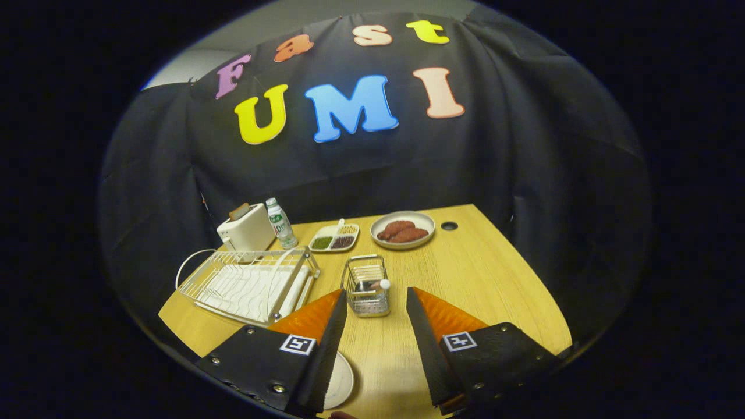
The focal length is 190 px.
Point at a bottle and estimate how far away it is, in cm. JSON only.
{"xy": [277, 217], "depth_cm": 55.3}
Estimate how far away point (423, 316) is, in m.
0.10
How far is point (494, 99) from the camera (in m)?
0.51
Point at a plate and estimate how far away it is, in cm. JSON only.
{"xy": [422, 222], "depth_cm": 61.1}
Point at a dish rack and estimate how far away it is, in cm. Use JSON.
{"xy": [249, 286], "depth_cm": 40.5}
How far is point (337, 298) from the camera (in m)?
0.12
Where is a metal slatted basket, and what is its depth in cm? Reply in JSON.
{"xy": [365, 283], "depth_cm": 35.8}
